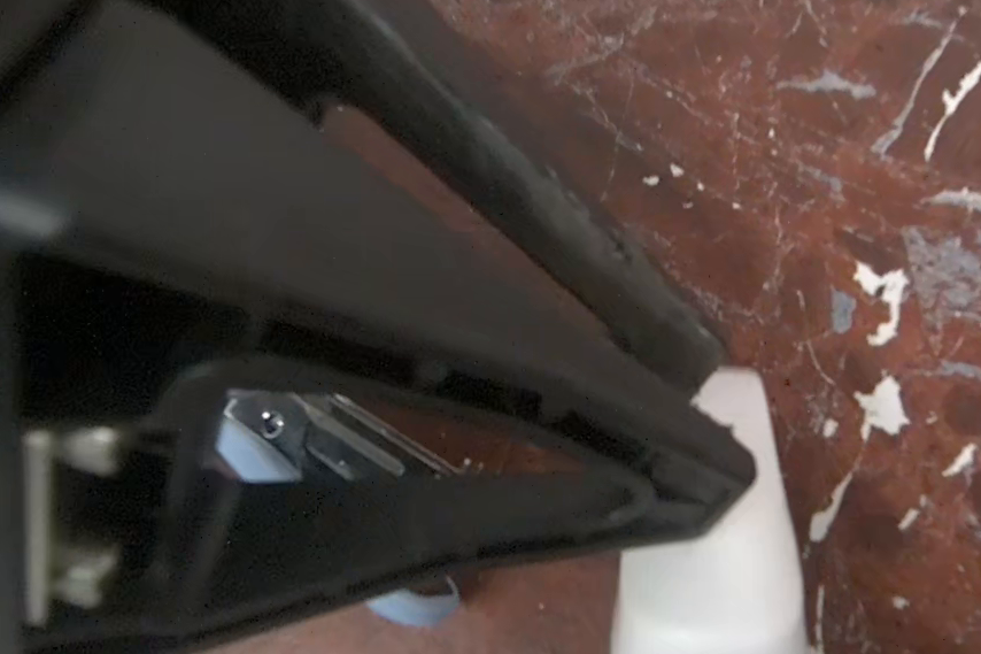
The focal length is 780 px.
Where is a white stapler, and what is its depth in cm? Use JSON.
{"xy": [708, 598], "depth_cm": 9.8}
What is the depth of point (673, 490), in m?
0.091
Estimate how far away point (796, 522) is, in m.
0.147
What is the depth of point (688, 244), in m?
0.171
